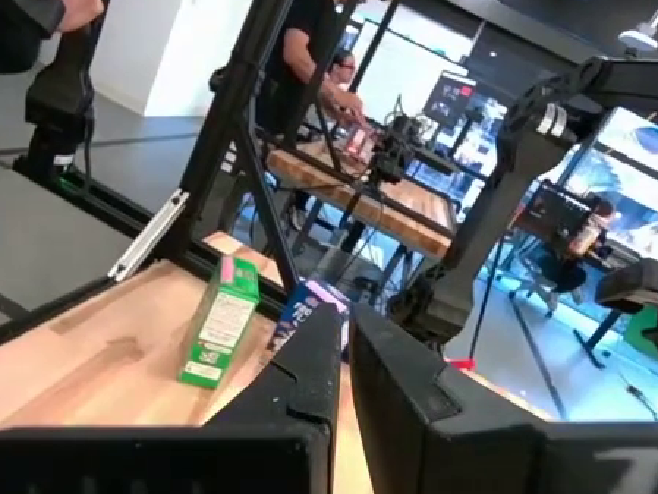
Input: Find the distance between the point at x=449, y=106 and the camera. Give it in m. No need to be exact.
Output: Around 3.4 metres.
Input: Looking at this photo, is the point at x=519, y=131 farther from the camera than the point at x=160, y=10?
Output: No
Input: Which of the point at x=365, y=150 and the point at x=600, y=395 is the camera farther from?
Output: I think the point at x=600, y=395.
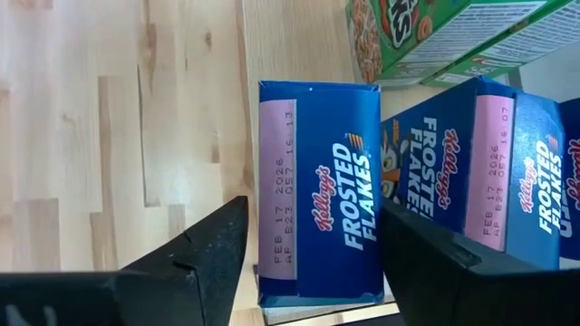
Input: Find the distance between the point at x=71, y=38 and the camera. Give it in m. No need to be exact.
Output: Around 0.3 metres.
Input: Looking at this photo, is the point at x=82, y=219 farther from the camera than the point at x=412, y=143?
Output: Yes
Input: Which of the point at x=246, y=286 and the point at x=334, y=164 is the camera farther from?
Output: I think the point at x=246, y=286.
